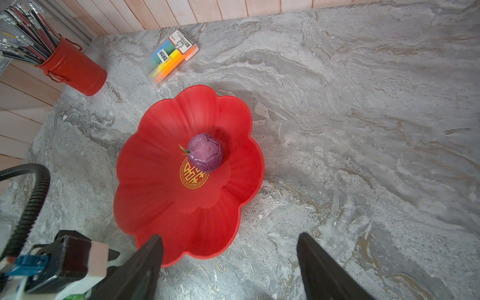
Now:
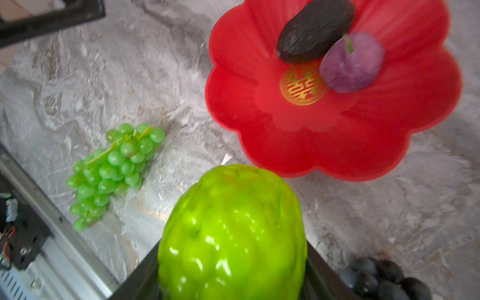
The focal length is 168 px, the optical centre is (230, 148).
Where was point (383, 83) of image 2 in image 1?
[239, 161]
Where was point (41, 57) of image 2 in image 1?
[19, 193]
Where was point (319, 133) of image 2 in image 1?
[207, 210]
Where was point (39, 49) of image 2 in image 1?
[18, 186]
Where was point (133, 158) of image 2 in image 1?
hidden
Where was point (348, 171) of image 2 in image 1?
[208, 248]
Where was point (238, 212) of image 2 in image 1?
out of view
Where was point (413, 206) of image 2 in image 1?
[284, 258]
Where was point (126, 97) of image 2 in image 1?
[77, 212]
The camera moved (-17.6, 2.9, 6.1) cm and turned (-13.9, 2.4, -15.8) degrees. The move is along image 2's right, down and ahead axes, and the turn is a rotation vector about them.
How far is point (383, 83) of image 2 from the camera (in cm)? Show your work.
Match in image 1: (239, 161)
Lens distortion: small
Without the rotation = (239, 161) rotated by (13.9, -2.4, 15.8) degrees = (234, 122)
Disparity in x = 234 − 383 = -149 px
Pixels from centre = 234 − 230 = 4 px
Depth = (focal length × move right − pixels from centre × move ahead) / disparity = (168 × (-17.6) − 4 × 6.1) / (-149) = (-2956.8 − 24.4) / (-149) = -2981.2 / (-149) = 20.0 cm
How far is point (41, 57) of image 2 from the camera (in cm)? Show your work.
Match in image 1: (19, 193)
Lens distortion: small, but non-square pixels can throw off triangulation
Estimated depth ≈ 37.0 cm
